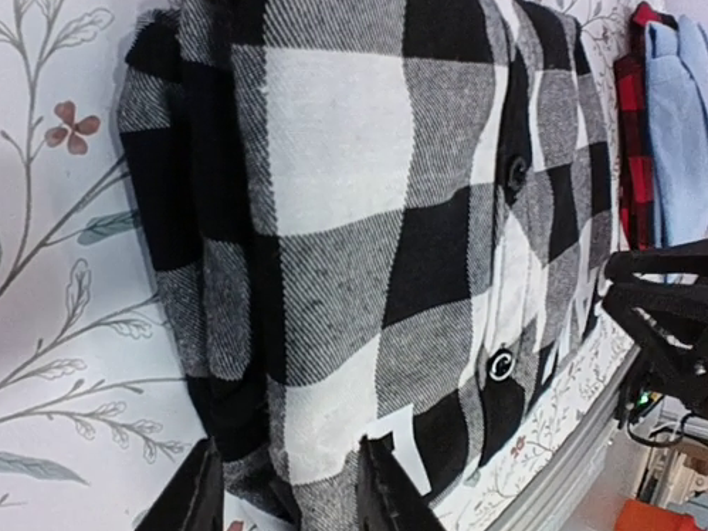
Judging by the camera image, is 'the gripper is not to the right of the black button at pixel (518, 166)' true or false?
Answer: true
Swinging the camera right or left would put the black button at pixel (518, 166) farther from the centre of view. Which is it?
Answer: left
